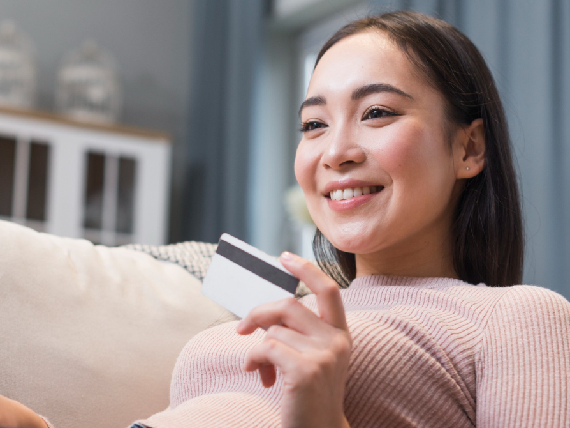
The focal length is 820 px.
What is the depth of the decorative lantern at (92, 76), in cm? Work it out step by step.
Opposite edges: (88, 39), (88, 121)
True span ≈ 35.5 cm
Apparent span = 121 − 39 = 82 px
Depth = focal length × true span ÷ apparent span = 820 × 35.5 ÷ 82 = 355.0 cm
